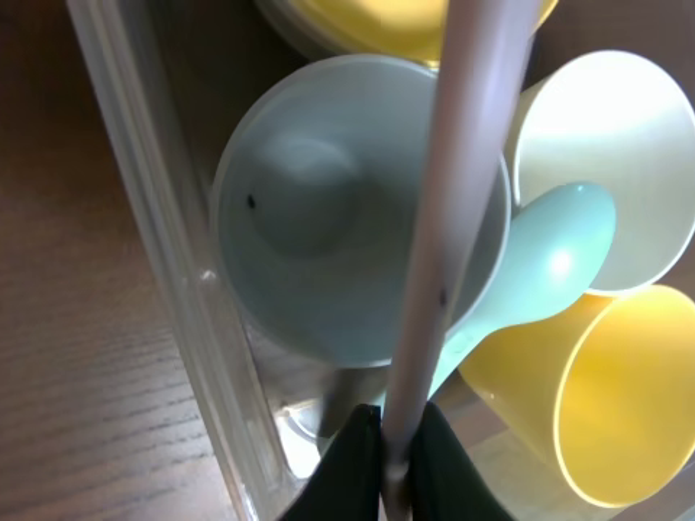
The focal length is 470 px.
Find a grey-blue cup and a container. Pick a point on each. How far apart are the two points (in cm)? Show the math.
Grey-blue cup: pixel (314, 203), depth ≈ 18.3 cm
Container: pixel (186, 58), depth ≈ 17.3 cm
Gap in the image plane ≈ 7.0 cm
Depth gap = 18.3 - 17.3 = 1.0 cm
Distance = sqrt(gap in the image plane^2 + depth gap^2) = sqrt(7.0^2 + 1.0^2) = 7.1 cm
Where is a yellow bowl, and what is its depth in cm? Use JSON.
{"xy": [396, 28], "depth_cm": 16.7}
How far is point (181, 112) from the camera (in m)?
0.17
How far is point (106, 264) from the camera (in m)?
0.17
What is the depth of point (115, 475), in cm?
18.0
